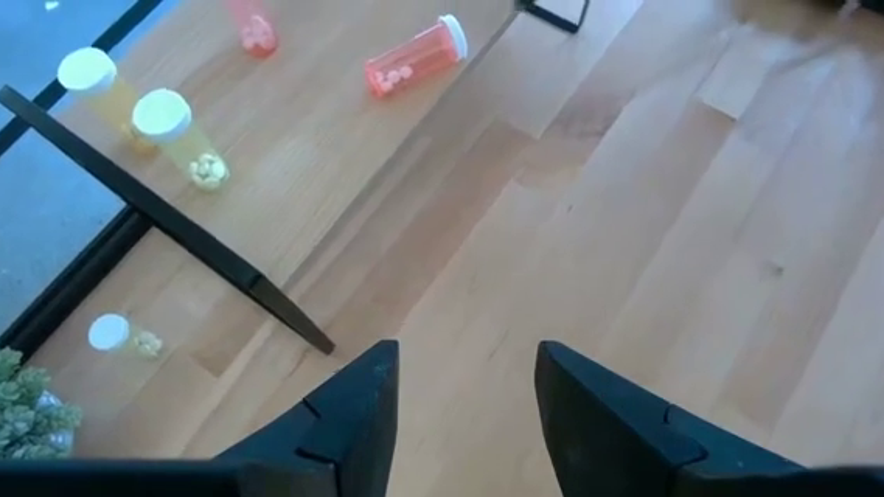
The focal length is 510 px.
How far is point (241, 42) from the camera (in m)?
0.333
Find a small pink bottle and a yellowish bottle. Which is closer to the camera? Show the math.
Small pink bottle: pixel (434, 52), depth ≈ 31.2 cm
Yellowish bottle: pixel (163, 123), depth ≈ 24.4 cm
Compare the depths: 24.4 < 31.2
Closer to the camera: yellowish bottle
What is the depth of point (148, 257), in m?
0.450
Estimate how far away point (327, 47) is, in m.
0.332
